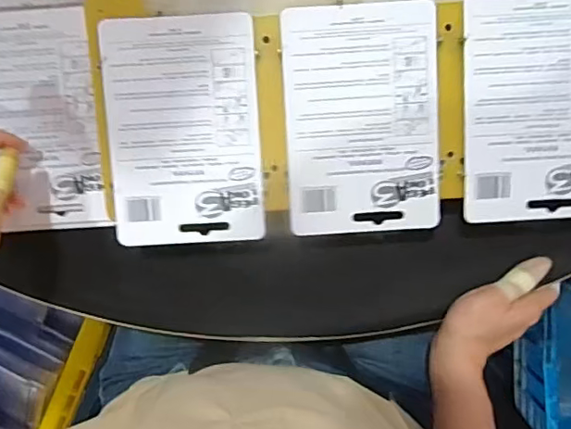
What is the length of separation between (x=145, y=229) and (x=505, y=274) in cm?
29.6

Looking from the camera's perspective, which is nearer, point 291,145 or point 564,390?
point 291,145

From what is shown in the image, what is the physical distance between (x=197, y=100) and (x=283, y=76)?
65mm

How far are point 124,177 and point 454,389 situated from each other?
30.8cm

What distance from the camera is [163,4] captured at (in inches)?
15.03

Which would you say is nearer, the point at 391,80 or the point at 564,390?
the point at 391,80

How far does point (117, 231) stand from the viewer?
405 mm

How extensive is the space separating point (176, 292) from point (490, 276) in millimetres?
265

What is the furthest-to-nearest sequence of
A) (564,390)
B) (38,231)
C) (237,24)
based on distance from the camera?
(564,390), (38,231), (237,24)

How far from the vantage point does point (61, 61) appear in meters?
0.42

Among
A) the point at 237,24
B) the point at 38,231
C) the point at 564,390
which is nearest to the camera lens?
the point at 237,24

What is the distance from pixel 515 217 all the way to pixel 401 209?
0.09 metres

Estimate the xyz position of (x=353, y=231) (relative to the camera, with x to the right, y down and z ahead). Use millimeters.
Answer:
(51, 13, 411)

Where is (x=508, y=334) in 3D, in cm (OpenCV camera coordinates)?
(18.1, 9.8, 44.0)

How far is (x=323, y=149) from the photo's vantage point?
0.40m

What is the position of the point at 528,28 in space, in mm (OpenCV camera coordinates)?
(175, -134, 392)

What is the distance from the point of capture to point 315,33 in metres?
0.39

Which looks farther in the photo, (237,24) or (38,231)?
(38,231)

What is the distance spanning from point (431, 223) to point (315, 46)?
157mm

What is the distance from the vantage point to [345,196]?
40.5 cm

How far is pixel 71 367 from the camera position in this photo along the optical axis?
0.60 meters

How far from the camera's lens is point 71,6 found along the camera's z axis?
0.41 meters

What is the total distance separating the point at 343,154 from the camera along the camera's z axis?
0.40 m
